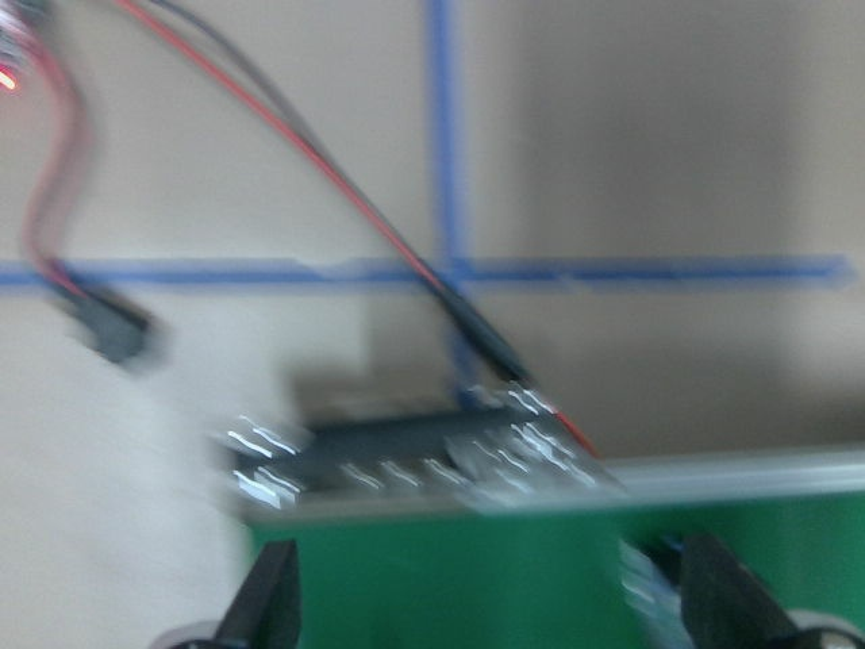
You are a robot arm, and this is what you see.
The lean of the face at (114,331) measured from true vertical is 82°.
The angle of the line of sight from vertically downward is 9°.
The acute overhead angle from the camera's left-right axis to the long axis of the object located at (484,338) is 47°.
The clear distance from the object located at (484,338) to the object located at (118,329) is 12 centimeters.
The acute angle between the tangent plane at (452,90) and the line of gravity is 90°.
